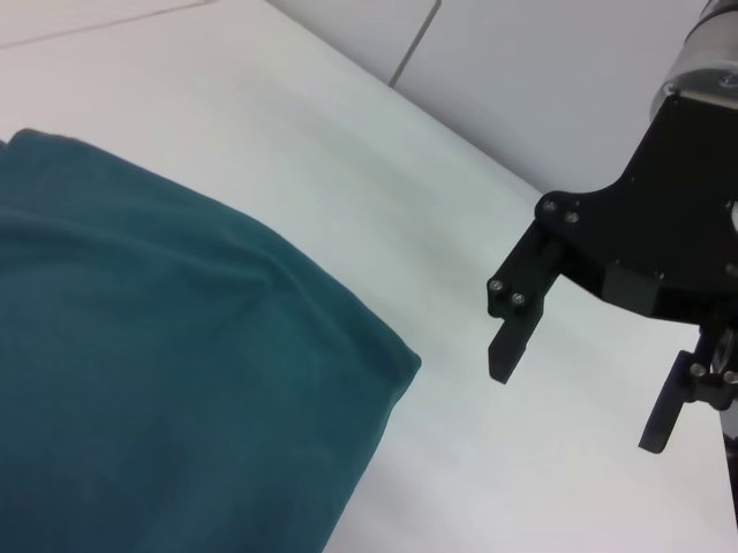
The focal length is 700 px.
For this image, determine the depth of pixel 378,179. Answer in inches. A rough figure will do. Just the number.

23

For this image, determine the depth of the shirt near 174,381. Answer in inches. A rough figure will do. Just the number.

13

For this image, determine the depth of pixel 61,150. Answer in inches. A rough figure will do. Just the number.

16

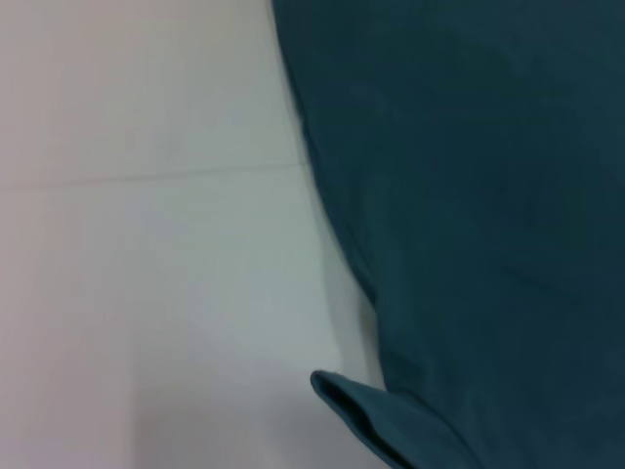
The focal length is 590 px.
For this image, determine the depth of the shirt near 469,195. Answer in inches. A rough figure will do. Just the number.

15

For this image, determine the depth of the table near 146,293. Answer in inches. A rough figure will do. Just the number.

13

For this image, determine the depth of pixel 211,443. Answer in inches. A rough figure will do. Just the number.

11

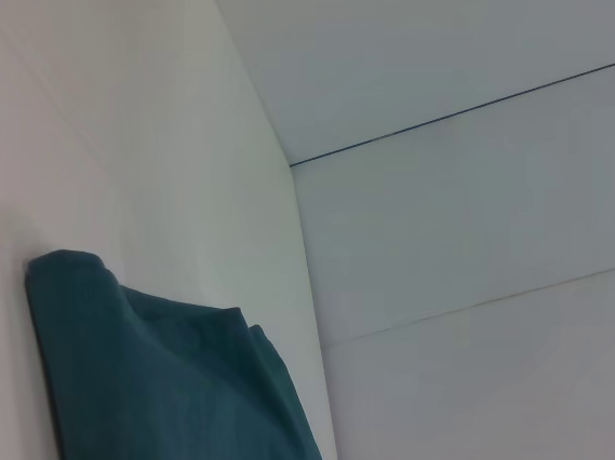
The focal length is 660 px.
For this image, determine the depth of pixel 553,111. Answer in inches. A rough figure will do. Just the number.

44

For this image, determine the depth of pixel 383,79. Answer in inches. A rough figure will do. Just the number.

43

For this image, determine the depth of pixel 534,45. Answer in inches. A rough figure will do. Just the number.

42

